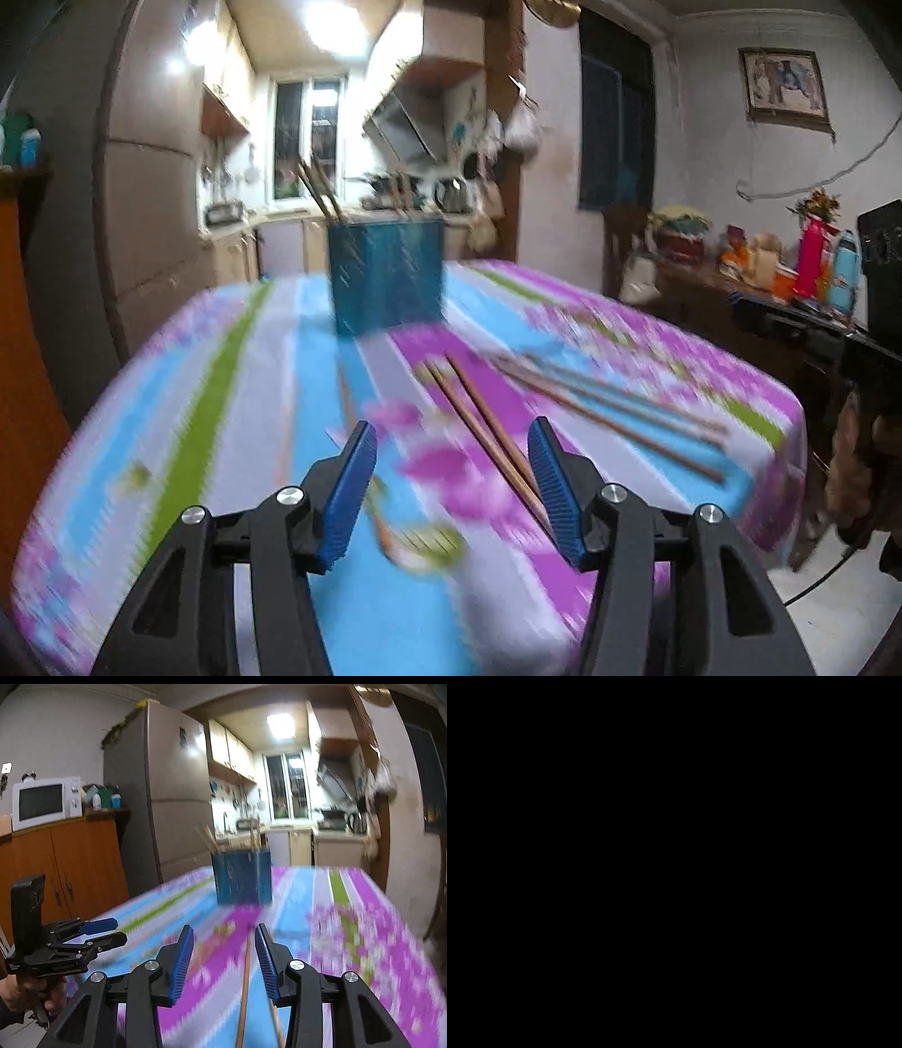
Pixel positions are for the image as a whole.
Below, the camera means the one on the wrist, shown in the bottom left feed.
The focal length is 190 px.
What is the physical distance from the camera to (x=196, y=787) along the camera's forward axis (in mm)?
1194

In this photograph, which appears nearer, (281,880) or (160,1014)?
(160,1014)

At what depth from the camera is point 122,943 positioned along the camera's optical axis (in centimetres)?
19.7

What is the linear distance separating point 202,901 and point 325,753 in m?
2.02

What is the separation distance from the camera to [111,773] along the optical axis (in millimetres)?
1077

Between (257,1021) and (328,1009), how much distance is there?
8.3 centimetres

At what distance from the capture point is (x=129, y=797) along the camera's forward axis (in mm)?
999

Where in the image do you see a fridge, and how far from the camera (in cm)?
(169, 791), 98.7 cm

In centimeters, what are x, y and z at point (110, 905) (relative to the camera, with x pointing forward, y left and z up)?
(92.6, 64.8, -21.5)

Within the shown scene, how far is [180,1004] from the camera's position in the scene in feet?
0.61

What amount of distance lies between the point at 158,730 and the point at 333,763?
1.84 m

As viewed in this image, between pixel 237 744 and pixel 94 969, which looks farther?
pixel 237 744

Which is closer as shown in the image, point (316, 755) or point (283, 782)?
point (316, 755)

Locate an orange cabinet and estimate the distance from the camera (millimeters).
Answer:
(60, 860), 663 millimeters

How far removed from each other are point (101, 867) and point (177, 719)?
3.434ft

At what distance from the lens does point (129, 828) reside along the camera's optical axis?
1046 mm

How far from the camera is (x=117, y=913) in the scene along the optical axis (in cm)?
48.9

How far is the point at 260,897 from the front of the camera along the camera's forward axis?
0.45 m

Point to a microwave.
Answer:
[45, 803]

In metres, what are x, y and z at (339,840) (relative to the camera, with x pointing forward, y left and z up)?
(1.344, -0.947, 0.226)
